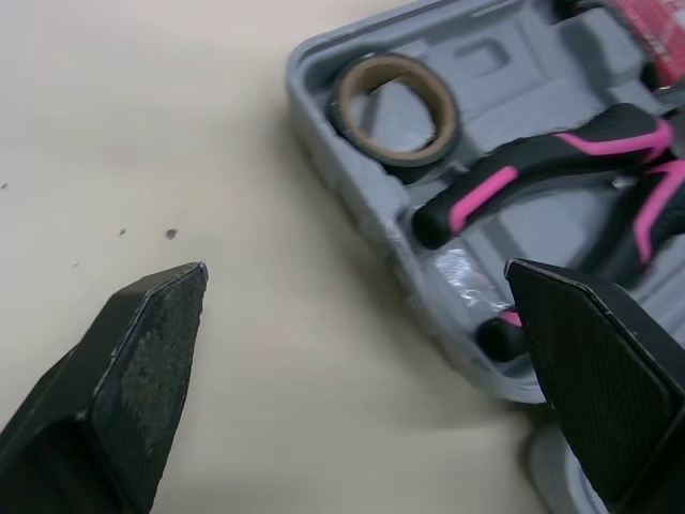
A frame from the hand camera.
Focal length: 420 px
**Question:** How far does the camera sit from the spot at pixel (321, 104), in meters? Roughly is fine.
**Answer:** approx. 0.14 m

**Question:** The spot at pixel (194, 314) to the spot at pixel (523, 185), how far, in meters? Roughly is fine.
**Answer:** approx. 0.10 m

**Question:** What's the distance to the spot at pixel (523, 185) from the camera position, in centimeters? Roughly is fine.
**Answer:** approx. 13 cm

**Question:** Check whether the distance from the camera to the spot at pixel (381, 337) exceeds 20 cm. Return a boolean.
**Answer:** false

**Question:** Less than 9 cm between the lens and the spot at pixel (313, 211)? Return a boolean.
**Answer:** false

